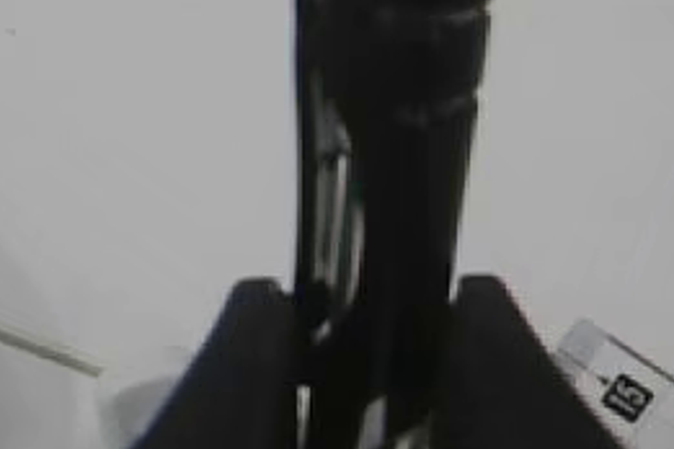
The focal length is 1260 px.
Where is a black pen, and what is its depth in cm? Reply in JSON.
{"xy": [417, 47], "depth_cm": 10.0}
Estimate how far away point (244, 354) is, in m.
0.099
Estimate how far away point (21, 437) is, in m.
0.310
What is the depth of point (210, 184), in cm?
38.4
